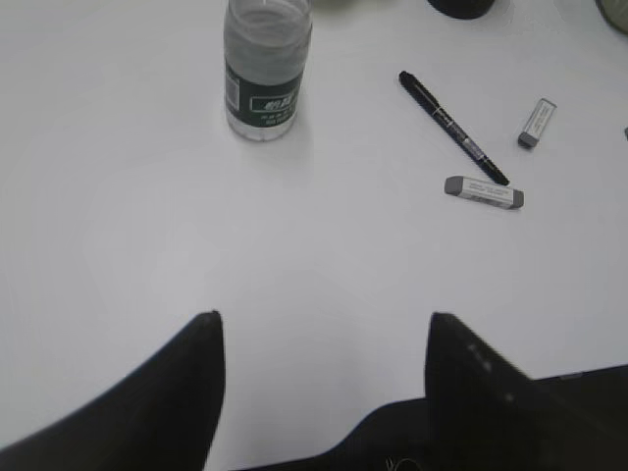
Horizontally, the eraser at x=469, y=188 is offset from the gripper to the right.
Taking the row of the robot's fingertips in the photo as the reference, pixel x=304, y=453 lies below it.
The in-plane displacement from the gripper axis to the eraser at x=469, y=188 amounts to 126 mm to the right and 47 mm down.
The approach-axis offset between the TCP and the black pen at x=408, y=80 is 361 mm.
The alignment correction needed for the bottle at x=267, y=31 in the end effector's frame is 33 mm to the left and 76 mm up.
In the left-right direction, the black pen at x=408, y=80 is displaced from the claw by 82 mm to the right.
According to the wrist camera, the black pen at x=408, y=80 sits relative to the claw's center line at 34 mm up.
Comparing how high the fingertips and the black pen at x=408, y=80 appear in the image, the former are lower.
